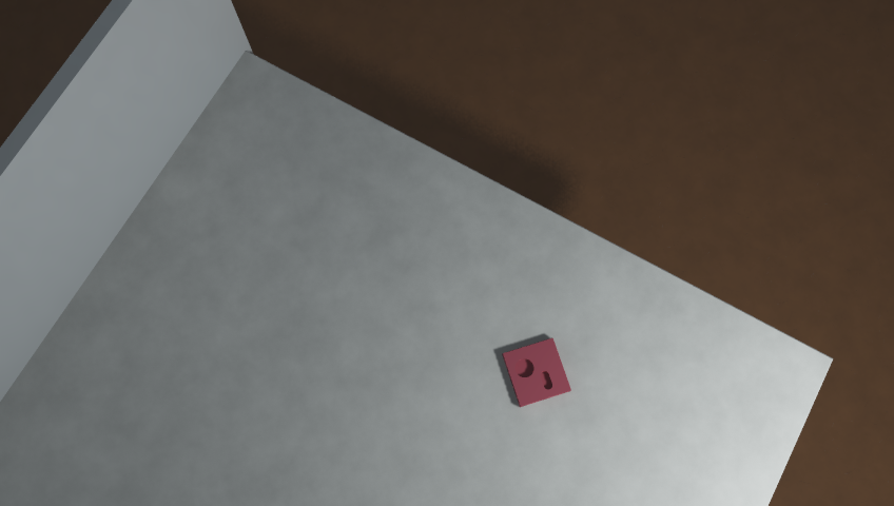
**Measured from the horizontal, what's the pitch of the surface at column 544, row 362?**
0°

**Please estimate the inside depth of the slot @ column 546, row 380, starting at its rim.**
0.7 cm

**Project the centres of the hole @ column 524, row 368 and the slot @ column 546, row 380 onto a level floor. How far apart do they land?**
3.3 cm

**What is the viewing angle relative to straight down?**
16°

